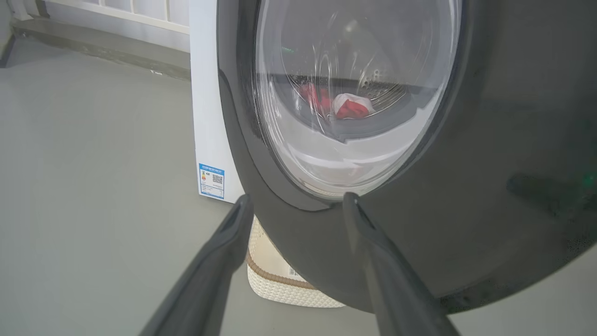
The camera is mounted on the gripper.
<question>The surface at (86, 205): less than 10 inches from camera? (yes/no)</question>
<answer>no</answer>
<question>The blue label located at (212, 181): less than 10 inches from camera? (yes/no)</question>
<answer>no</answer>
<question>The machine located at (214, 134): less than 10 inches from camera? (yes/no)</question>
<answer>no</answer>
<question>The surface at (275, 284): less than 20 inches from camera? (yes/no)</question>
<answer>yes</answer>
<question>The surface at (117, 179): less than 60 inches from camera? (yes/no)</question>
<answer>yes</answer>
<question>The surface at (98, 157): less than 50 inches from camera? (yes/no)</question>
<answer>yes</answer>
